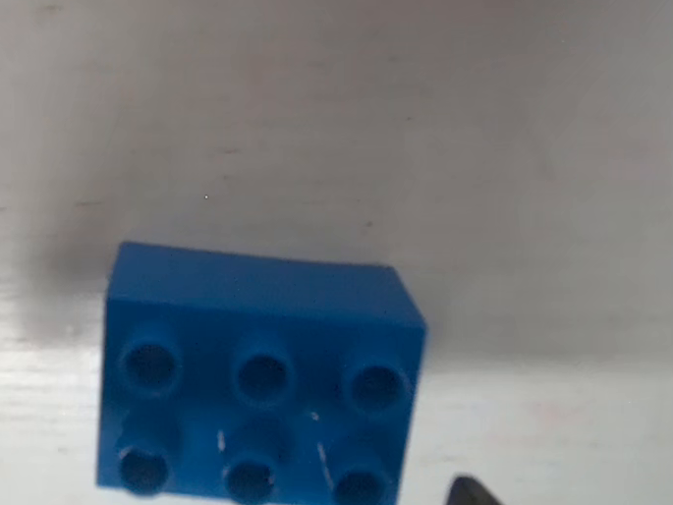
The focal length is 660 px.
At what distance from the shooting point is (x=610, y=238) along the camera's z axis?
13.0 centimetres

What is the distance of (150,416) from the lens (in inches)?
4.00

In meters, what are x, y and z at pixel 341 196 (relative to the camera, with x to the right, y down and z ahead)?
(0.000, -0.010, 0.118)

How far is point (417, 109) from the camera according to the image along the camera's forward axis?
114 mm

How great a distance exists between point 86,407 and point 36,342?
1.5cm

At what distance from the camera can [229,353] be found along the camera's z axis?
101 mm

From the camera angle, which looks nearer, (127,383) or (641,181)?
(127,383)

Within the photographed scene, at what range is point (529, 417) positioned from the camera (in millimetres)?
141

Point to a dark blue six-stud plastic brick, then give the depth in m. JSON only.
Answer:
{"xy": [254, 379], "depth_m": 0.104}

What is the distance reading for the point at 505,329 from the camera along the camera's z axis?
13.3cm

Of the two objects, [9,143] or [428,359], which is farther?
[428,359]

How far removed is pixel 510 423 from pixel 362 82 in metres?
0.07

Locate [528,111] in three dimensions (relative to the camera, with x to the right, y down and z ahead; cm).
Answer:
(3.0, -2.3, 11.8)

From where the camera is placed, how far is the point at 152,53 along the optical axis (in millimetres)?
101

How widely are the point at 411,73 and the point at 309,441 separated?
0.186ft

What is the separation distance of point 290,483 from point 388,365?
0.02m

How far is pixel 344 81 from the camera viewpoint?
11.0 cm
